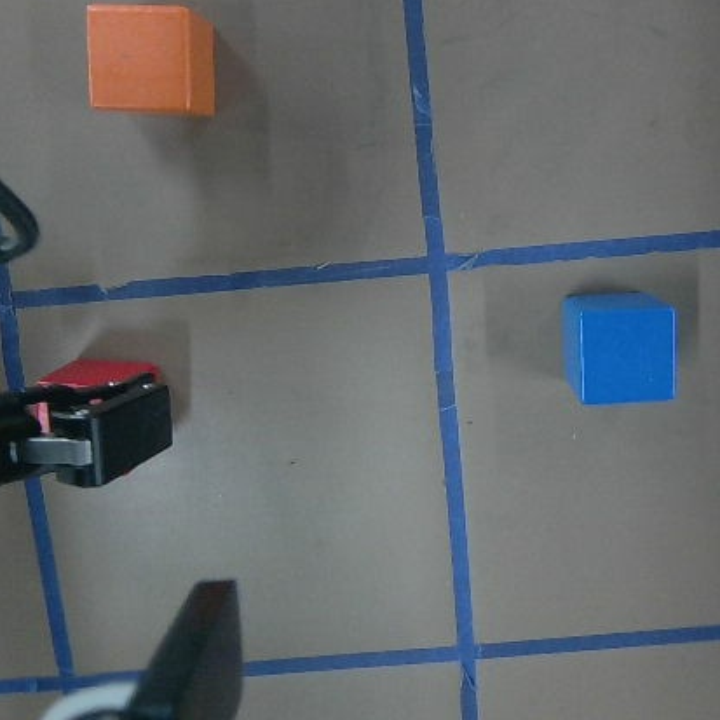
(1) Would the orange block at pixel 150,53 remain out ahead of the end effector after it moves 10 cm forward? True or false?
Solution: True
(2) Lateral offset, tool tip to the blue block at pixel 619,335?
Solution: Something like 88 mm to the right.
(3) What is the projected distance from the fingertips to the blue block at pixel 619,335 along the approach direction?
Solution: Approximately 254 mm.
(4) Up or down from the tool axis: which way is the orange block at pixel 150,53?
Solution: You'd move up.
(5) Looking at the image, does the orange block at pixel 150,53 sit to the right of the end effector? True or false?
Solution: False
